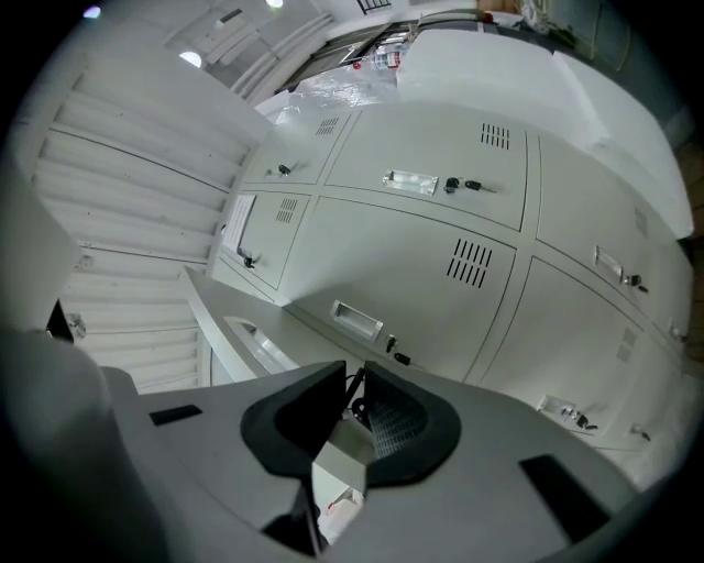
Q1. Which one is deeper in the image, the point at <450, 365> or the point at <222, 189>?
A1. the point at <222, 189>

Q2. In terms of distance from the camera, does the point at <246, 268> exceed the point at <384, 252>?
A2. yes

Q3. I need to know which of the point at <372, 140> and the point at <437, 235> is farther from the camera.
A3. the point at <372, 140>

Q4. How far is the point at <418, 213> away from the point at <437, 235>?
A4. 0.053 metres

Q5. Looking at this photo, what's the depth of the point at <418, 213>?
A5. 0.279 metres

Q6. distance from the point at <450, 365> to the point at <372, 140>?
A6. 0.502 metres

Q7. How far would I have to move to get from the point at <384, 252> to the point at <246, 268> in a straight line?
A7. 0.442 metres

